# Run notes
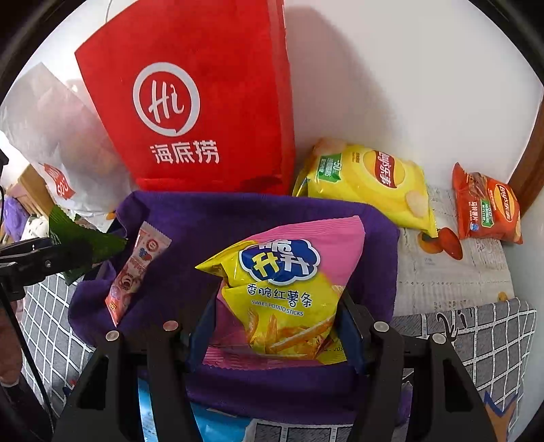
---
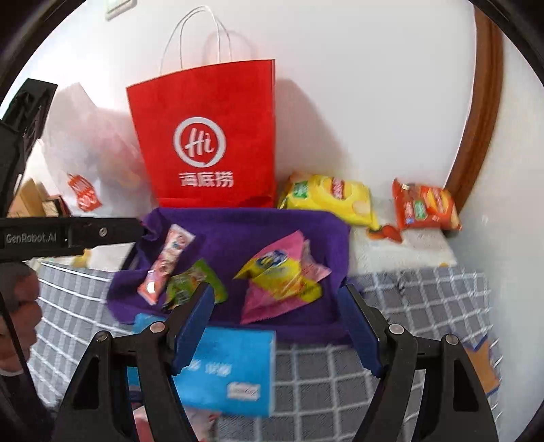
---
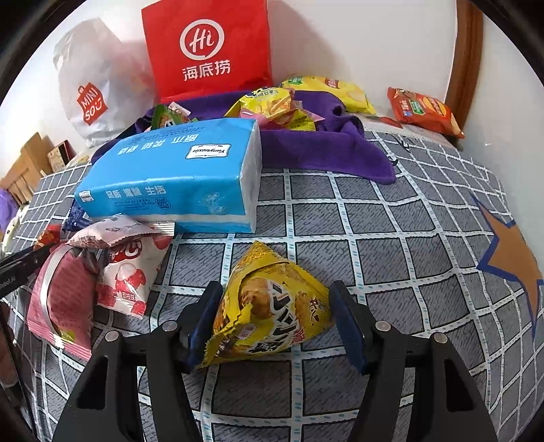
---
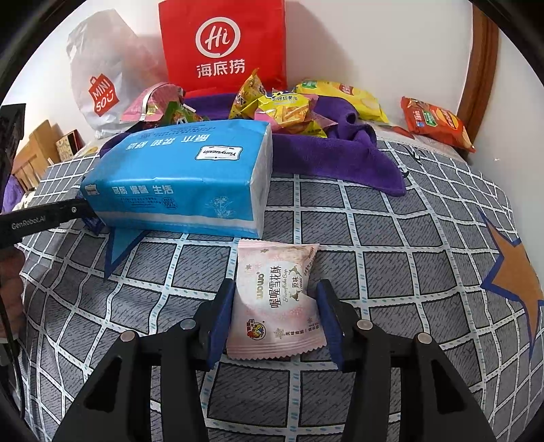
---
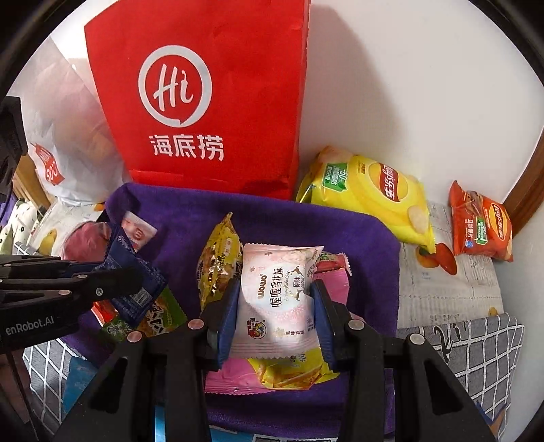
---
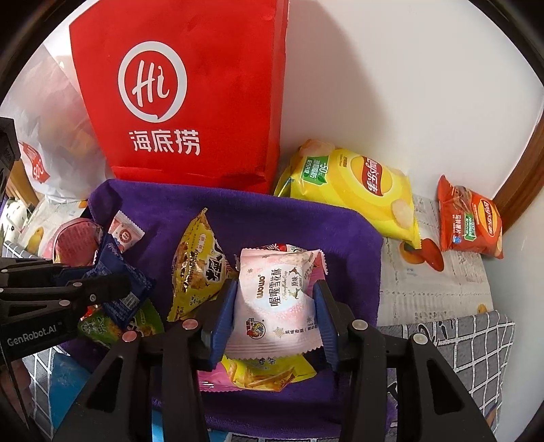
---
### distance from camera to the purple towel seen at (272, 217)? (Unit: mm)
216 mm

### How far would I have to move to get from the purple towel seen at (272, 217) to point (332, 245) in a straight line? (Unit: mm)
68 mm

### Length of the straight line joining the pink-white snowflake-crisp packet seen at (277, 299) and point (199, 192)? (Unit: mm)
156 mm

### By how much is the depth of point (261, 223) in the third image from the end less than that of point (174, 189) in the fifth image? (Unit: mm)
79 mm

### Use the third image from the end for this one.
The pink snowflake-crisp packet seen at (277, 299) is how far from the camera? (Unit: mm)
102 mm

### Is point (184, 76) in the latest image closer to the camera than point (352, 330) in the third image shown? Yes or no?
No

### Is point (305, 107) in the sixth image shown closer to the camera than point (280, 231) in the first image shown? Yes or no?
No

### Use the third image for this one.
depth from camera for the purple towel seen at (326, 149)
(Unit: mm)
182 mm

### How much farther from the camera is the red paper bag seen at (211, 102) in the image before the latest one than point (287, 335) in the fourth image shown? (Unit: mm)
51 mm

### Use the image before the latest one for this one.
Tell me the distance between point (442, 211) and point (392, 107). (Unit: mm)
202 mm

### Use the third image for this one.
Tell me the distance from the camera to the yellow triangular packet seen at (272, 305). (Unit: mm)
77 mm

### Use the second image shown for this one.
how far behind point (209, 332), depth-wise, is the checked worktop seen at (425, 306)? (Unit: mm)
68 mm

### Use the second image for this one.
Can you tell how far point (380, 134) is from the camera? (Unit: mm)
359 mm

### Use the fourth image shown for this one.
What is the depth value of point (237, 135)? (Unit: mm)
130 mm

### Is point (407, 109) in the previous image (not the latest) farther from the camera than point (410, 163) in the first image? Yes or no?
No

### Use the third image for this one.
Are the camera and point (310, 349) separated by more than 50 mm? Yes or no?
Yes

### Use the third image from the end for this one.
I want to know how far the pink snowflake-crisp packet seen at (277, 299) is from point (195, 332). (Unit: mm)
45 mm

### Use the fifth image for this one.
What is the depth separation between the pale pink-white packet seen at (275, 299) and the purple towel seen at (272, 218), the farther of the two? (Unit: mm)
120 mm

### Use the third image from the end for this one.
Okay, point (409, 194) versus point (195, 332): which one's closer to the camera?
Point (195, 332)

